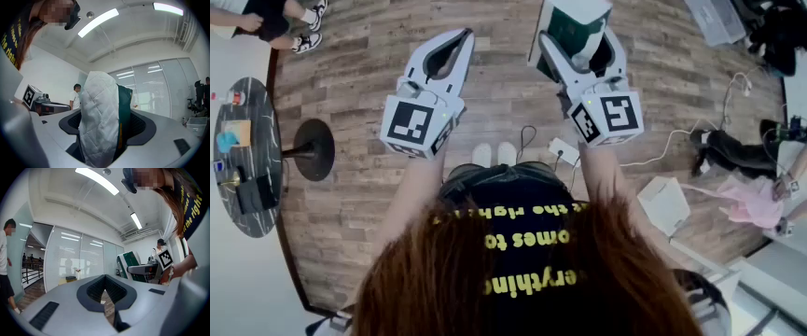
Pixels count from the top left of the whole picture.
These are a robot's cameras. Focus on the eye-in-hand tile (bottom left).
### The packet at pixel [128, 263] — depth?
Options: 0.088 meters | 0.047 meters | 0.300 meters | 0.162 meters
0.162 meters

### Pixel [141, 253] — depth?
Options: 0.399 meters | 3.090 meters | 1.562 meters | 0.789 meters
3.090 meters

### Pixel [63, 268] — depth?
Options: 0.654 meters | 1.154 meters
1.154 meters

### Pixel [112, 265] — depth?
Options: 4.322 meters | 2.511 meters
2.511 meters

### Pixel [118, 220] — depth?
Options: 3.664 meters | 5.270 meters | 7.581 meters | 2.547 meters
2.547 meters

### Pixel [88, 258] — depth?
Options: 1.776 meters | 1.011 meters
1.776 meters

